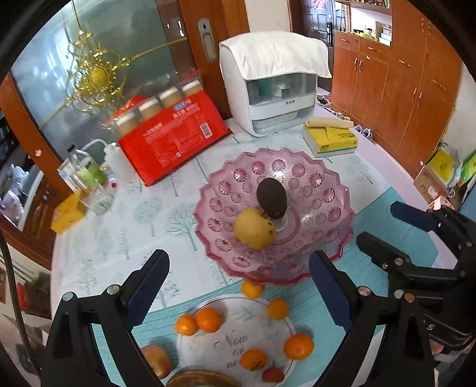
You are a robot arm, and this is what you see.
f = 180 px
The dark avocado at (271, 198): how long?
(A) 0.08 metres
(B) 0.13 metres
A
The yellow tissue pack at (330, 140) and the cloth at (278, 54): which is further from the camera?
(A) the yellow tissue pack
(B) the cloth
A
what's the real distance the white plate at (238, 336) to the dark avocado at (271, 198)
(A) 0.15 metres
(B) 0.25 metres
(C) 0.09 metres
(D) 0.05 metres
B
